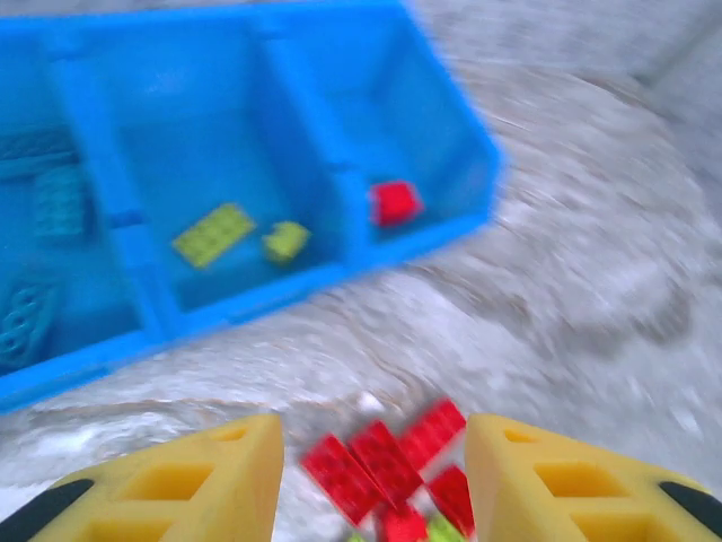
Question: Operator question: how far should I jog the arm left/right and up/down to center on the tray @ [474, 136]? No need to be exact. Answer in a sentence.
Answer: Aligning the claw with the tray @ [474, 136] in the gripper's own frame takes 9 centimeters to the right and 1 centimeter up.

Question: How far is the tray @ [474, 136] beyond where the jaws currently end, along the gripper axis? No need to be exact. Answer in a sentence.
Answer: The forward offset of the tray @ [474, 136] from the gripper's fingertips along the tool axis is 35 centimeters.

